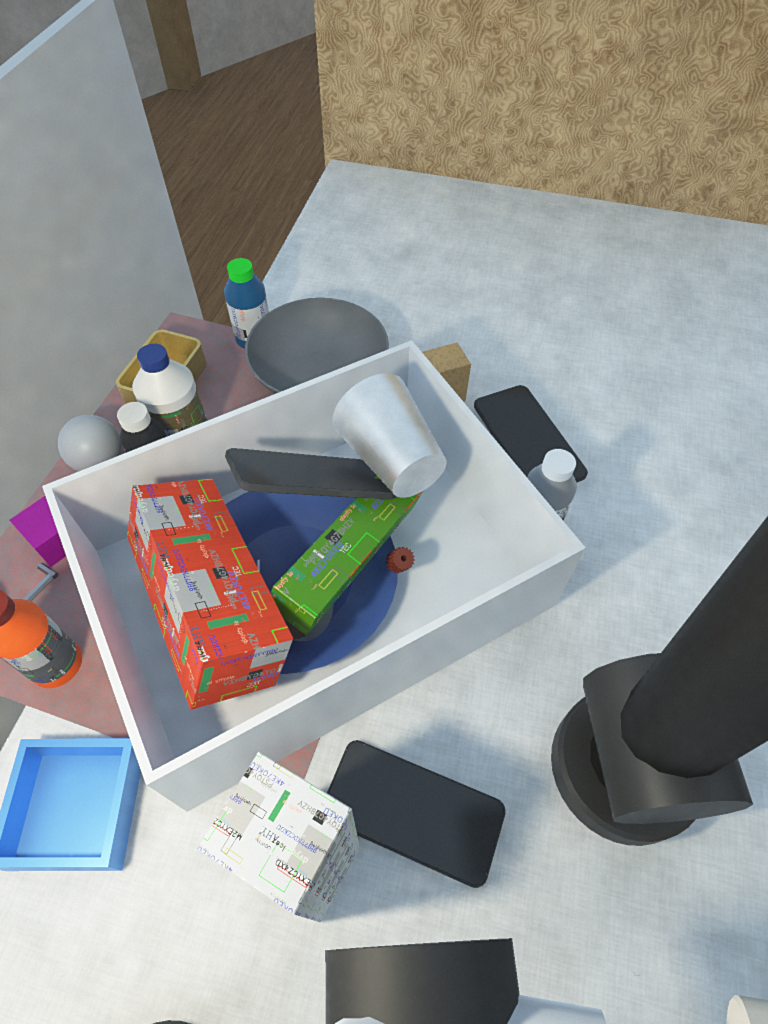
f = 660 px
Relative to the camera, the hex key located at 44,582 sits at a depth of 0.687 meters.
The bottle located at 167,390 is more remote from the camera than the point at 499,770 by 0.101 meters.
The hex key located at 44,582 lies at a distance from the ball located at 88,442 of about 0.156 meters.
